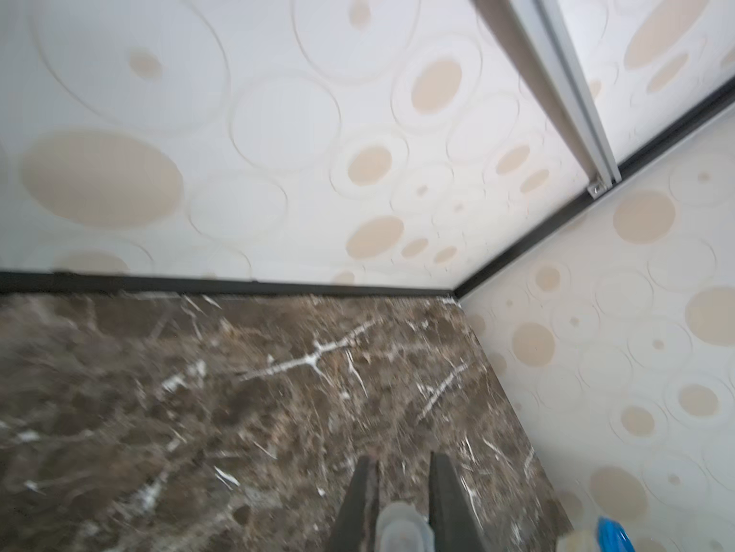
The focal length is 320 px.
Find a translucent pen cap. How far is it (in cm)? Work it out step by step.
Position in the image: (402, 538)
Opposite edges: (375, 538), (434, 538)
Span in pixels = 434 - 375 = 59 px
Physical span ≈ 1.2 cm
Depth = focal length * physical span / span in pixels = 320 * 1.2 / 59 = 6.5 cm
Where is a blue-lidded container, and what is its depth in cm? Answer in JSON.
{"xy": [613, 547], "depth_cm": 53.2}
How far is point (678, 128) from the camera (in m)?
0.633
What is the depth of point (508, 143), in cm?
47.3
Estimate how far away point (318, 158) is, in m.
0.354
